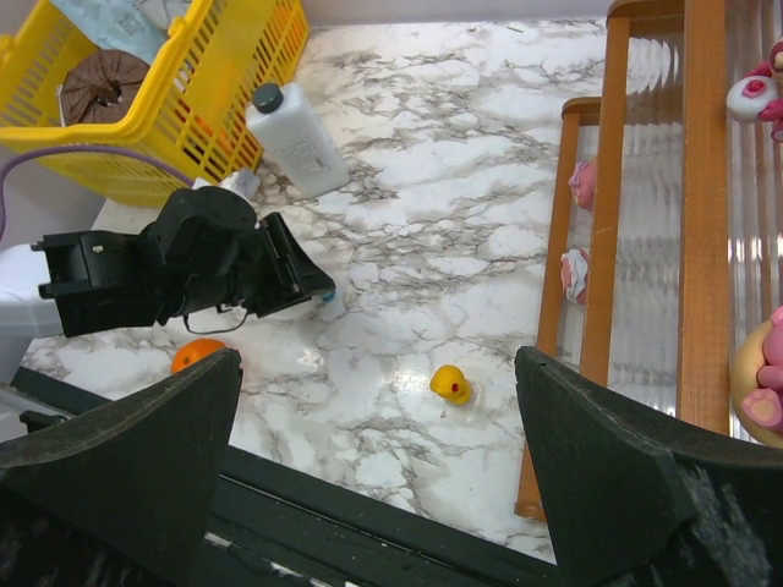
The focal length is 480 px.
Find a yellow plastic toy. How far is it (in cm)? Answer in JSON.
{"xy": [449, 384], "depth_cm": 49.6}
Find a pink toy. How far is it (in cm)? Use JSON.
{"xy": [582, 180], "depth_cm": 51.6}
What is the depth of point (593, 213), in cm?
40.9
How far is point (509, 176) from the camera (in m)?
0.627
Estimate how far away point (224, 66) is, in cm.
64.5
